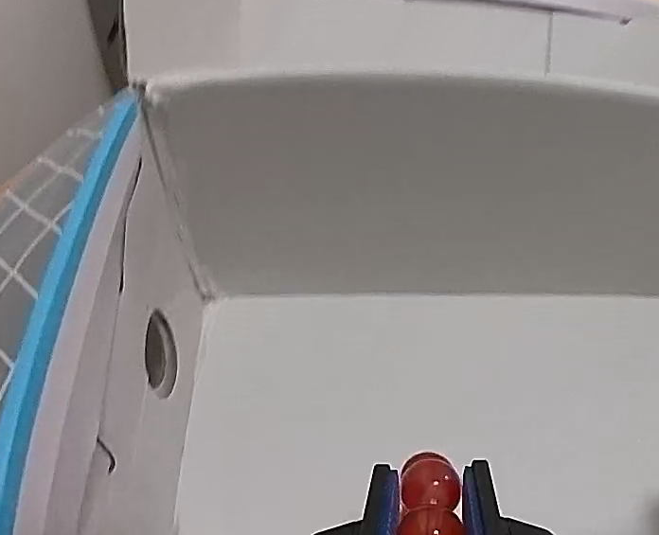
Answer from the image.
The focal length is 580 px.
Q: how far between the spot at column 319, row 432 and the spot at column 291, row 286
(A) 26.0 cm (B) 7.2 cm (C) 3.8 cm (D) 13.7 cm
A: B
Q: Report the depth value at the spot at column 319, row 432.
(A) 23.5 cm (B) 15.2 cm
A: A
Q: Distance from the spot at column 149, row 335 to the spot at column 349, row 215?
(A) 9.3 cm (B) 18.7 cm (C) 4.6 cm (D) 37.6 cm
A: A
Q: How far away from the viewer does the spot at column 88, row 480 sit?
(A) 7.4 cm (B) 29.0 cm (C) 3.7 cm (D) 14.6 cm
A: D
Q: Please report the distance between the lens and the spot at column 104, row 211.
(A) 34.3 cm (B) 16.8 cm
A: B
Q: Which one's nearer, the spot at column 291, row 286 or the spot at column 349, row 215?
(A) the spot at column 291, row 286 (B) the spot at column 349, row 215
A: B
